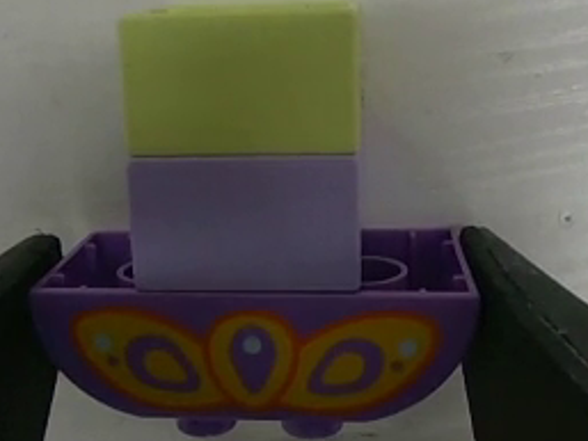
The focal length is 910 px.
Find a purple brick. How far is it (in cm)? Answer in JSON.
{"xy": [220, 225], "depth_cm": 12.4}
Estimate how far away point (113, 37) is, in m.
0.15
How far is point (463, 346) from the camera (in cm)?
12.3
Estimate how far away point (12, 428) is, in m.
0.12
